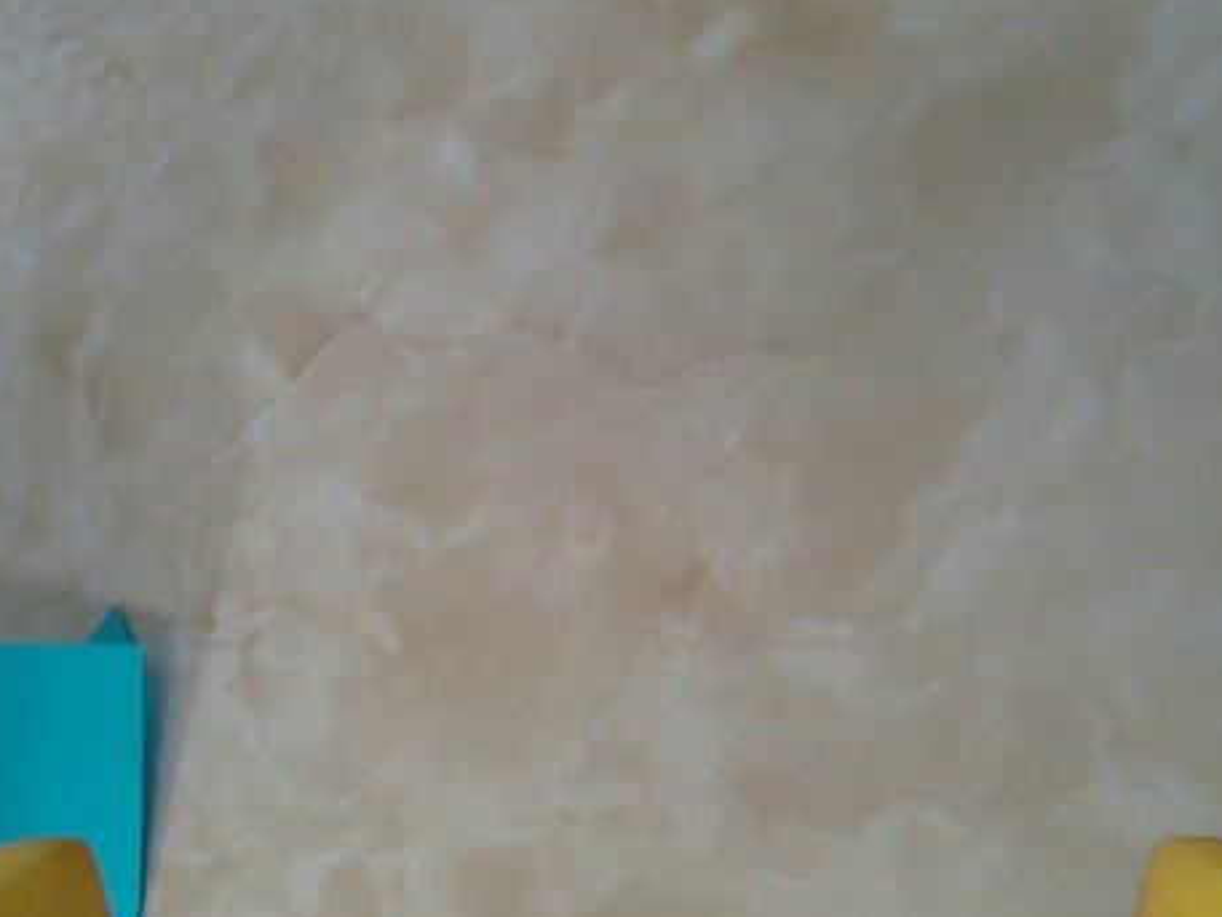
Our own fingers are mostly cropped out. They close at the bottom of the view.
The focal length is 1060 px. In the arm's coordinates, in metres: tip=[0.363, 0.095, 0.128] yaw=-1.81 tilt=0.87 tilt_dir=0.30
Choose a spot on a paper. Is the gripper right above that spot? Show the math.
Paper: pixel (1, 747)
Spot straight below the gripper: (957, 834)
Offset right in the picture ≈ -0.273 m
Offset up in the picture ≈ 0.019 m
Picture right, in the arm's axes = (cos(yaw), sin(yaw)) = (cos(-1.81), sin(-1.81)) = (-0.237, -0.972)
Picture up, in the arm's axes = (-sin(yaw), cos(yaw)) = (0.972, -0.237)
Move = offset right × picture right + offset up × picture up = -0.273 × (-0.237, -0.972) + 0.019 × (0.972, -0.237) = (0.083, 0.261) m
Goal = tip + move = (0.363, 0.095) + (0.083, 0.261) = (0.446, 0.356) m
Distance to move = √(0.083² + 0.261²) = 0.274 m
Lined up (within 0.02 m)? 0.274 ≥ 0.02, so no
